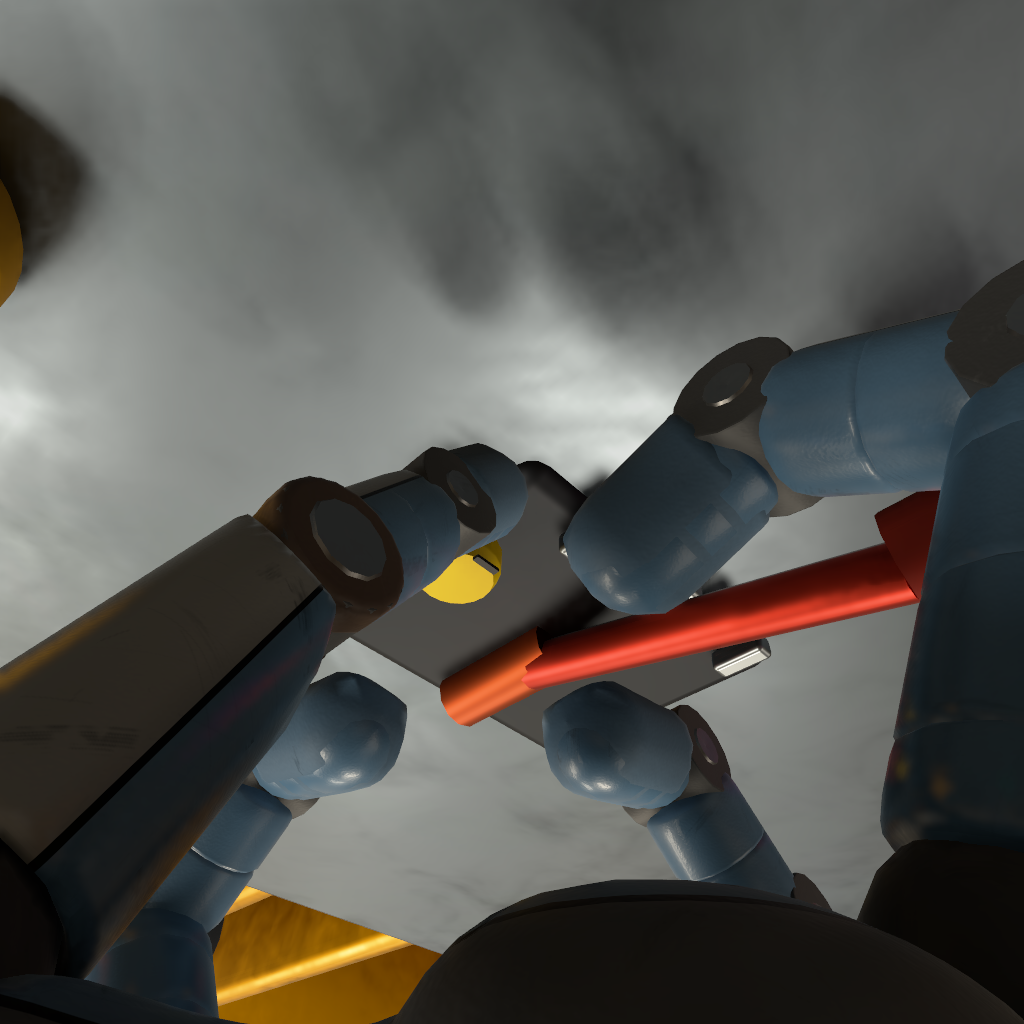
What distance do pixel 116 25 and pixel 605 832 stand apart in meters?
0.37

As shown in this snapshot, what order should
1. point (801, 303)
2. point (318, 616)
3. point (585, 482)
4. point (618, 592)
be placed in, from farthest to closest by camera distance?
point (585, 482) > point (801, 303) > point (618, 592) > point (318, 616)

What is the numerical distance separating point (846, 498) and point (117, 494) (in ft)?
0.73

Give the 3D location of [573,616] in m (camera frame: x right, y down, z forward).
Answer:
(0.021, 0.036, 0.257)

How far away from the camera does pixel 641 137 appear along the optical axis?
6.16 inches

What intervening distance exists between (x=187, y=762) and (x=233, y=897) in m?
0.11

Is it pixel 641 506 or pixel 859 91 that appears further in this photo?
pixel 859 91

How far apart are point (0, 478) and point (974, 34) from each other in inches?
10.68

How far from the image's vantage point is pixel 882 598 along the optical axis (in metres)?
0.18

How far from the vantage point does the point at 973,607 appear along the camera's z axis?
6.2cm

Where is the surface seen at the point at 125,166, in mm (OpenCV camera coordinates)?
(-85, -76, 165)

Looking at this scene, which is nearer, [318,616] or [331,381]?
[318,616]

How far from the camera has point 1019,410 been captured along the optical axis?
0.231 ft

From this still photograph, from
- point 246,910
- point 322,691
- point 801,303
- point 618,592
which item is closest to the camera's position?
point 618,592

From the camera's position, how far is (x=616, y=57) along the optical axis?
0.481 feet

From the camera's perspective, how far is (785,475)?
0.10m

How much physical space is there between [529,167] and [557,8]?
0.096 feet

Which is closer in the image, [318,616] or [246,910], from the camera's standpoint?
[318,616]

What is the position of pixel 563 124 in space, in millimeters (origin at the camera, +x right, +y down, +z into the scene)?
(11, -80, 155)

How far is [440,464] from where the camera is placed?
139 mm

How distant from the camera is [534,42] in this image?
0.478 feet

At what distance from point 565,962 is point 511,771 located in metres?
0.33

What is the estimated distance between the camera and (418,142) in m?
0.16
